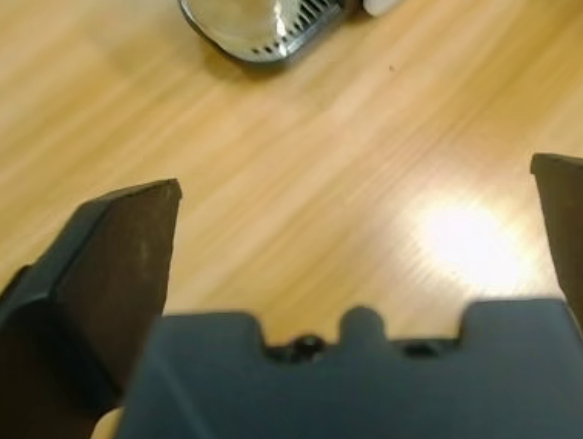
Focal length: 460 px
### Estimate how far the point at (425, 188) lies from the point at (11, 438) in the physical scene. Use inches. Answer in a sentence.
Between the point at (11, 438) and the point at (425, 188), the distance is 9.9in.

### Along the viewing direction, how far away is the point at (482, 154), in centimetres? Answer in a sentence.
Relative to the camera, the point at (482, 154) sits at a depth of 29.0cm.

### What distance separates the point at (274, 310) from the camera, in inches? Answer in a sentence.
The point at (274, 310) sits 10.6in from the camera.

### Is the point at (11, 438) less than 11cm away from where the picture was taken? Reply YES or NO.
YES.

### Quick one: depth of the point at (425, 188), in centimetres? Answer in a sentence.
The distance from the camera to the point at (425, 188) is 28.5cm.

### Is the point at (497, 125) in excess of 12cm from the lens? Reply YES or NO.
YES.

